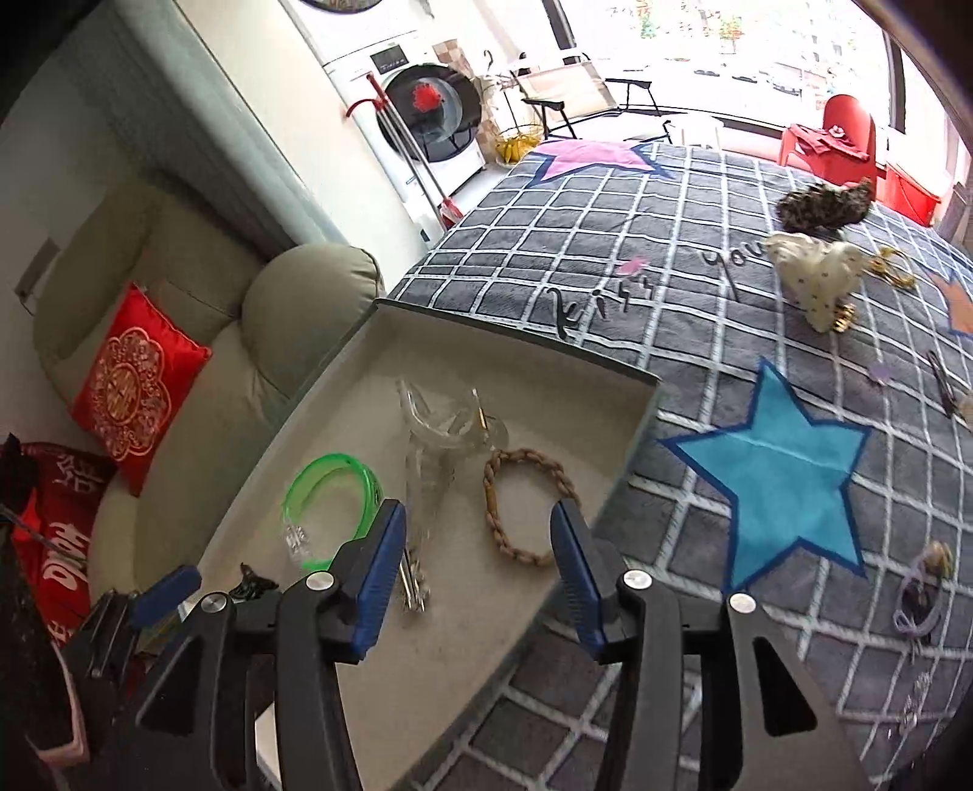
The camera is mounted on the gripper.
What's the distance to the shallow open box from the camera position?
188 mm
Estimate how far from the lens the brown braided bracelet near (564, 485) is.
174 mm
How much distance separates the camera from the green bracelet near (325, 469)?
229 mm
